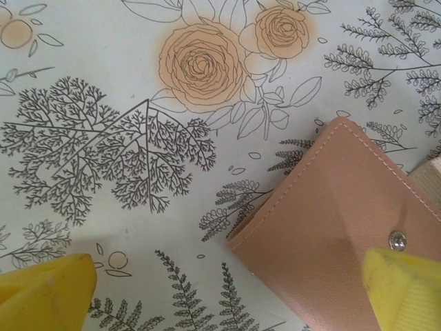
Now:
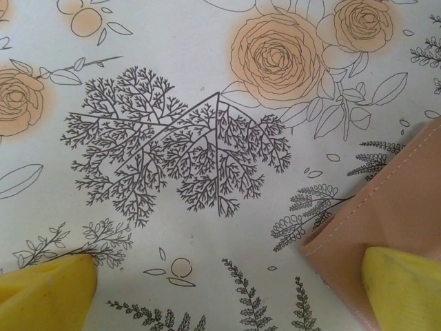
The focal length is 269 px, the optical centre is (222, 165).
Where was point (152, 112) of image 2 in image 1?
[86, 119]
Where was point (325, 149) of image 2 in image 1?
[247, 148]
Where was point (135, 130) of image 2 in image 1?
[70, 137]
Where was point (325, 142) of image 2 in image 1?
[247, 142]
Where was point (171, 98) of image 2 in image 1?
[103, 106]
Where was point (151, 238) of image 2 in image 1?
[88, 236]
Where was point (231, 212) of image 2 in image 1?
[162, 209]
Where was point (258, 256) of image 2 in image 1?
[187, 246]
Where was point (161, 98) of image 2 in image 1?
[94, 107]
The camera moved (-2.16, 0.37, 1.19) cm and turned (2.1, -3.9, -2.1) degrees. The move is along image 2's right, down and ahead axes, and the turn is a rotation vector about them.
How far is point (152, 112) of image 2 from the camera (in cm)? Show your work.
Match in image 1: (86, 119)
Lens distortion: small
Without the rotation = (86, 119) rotated by (-2.1, 3.9, 2.1) degrees = (110, 126)
Parallax in x = 110 - 152 = -42 px
Pixels from centre = 110 - 222 = -112 px
Depth = (focal length * move right - pixels from centre * move ahead) / parallax = (269 * (-2.16) - (-112) * 1.19) / (-42) = (-581.04 - (-133.28)) / (-42) = -447.76 / (-42) = 10.7 cm
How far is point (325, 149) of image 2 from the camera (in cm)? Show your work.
Match in image 1: (247, 148)
Lens distortion: small
Without the rotation = (247, 148) rotated by (-2.1, 3.9, 2.1) degrees = (266, 159)
Parallax in x = 266 - 325 = -59 px
Pixels from centre = 266 - 222 = 44 px
Depth = (focal length * move right - pixels from centre * move ahead) / parallax = (269 * (-2.16) - 44 * 1.19) / (-59) = (-581.04 - 52.36) / (-59) = -633.4 / (-59) = 10.7 cm
